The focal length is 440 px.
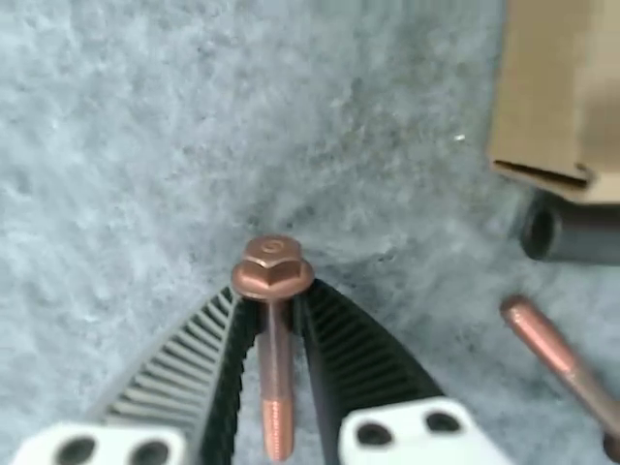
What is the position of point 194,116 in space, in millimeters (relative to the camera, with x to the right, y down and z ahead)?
(-30, -31, 117)

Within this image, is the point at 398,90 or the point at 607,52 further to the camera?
the point at 398,90

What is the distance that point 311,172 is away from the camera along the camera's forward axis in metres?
0.12

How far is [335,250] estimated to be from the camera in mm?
127

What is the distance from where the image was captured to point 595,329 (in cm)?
13.8

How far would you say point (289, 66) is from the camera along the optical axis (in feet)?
0.38

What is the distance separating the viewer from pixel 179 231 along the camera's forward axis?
0.12 meters

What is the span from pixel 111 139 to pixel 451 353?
0.12 metres

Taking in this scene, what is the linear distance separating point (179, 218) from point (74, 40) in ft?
0.17

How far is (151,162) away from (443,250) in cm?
8.6

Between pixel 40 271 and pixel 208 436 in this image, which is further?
pixel 40 271

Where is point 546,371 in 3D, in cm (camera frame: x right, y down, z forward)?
(7.6, 4.4, 14.0)

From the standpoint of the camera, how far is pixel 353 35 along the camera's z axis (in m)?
0.12

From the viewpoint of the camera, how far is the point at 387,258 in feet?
0.42

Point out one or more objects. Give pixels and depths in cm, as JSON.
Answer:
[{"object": "loose bolt", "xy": [557, 354], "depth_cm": 13.2}, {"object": "loose sleeve", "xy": [572, 233], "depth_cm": 11.6}]

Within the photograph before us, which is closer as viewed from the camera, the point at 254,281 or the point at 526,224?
the point at 254,281

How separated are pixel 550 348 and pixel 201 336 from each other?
10.3 centimetres

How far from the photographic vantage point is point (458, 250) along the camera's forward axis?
13.0 centimetres
